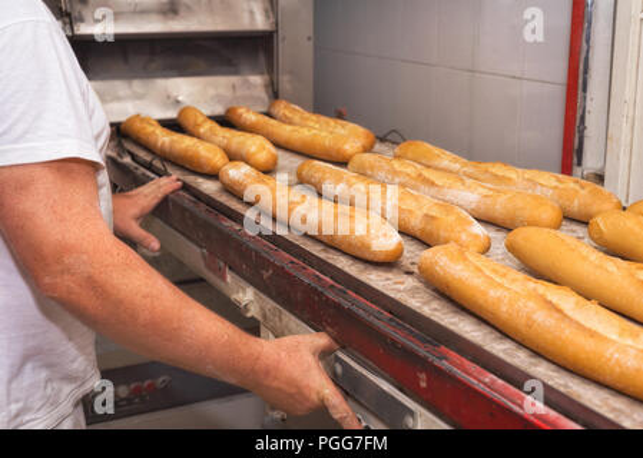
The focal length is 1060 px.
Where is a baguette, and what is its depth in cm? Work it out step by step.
Position in the image: (519, 179)
Endpoints: (398, 148), (619, 208)
Apparent size = sqrt((619 - 398)^2 + (208 - 148)^2) = 229 px
True size: about 46.0 cm
Distance from the camera = focal length * true size / apparent size = 1060 * 46.0 / 229 = 212.9 cm
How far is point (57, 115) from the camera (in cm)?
154.6
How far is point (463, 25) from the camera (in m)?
2.795
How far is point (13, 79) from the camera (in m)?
1.521
